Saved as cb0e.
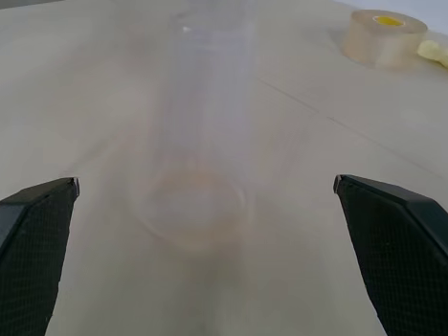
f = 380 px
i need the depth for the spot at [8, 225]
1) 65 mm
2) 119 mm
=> 1)
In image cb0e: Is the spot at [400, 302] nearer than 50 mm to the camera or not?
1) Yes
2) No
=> 2)
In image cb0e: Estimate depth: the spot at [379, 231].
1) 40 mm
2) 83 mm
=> 2)
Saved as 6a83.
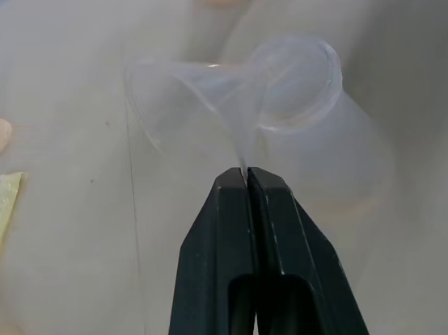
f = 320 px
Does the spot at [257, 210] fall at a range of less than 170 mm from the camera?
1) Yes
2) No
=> 1)
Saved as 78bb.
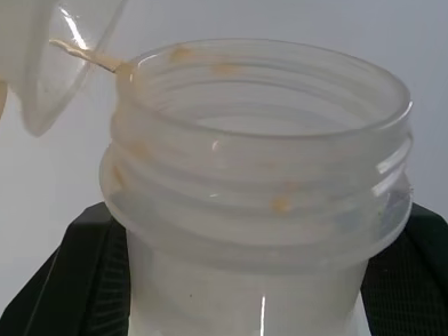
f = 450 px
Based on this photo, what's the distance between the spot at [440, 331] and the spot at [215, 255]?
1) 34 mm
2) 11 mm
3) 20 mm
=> 1)
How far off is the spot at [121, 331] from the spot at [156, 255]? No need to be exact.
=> 14 mm
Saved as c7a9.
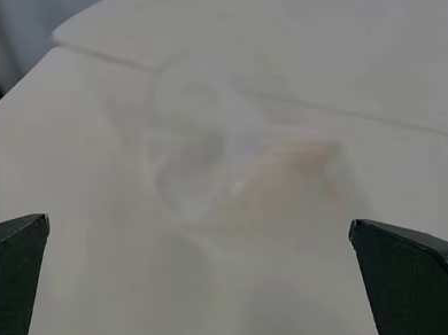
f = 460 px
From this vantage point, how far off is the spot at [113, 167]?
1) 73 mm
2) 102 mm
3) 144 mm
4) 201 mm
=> 4)
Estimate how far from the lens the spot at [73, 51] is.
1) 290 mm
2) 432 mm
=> 1)
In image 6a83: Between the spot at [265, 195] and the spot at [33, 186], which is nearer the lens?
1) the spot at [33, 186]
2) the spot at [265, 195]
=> 2)
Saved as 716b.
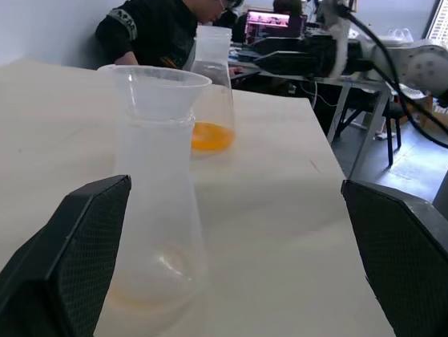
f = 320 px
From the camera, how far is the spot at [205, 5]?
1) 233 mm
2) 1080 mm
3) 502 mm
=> 2)
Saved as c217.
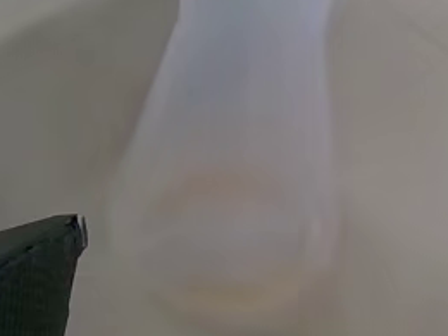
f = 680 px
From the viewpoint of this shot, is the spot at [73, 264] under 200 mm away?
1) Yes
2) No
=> 1)
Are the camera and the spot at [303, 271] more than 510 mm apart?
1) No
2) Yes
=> 1)
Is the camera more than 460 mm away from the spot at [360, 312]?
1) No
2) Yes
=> 1)
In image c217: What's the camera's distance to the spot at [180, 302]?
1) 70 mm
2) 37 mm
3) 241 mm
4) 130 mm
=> 3)
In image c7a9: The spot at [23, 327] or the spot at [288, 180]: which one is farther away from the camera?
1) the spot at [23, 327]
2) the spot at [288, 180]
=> 2)
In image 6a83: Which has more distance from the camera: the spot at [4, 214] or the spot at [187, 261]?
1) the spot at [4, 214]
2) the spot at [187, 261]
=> 1)
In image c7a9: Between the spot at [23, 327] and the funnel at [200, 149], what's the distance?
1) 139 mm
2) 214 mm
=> 1)
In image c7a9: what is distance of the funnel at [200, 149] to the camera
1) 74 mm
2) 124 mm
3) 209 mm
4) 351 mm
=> 3)
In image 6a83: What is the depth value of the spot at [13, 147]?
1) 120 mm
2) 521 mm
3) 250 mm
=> 2)
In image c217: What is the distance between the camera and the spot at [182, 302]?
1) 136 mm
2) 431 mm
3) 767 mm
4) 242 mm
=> 4)
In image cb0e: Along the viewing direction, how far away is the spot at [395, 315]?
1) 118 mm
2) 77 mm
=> 2)
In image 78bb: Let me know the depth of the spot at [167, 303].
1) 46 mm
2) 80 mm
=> 2)
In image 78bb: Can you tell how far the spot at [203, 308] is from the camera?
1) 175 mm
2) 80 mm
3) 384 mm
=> 2)
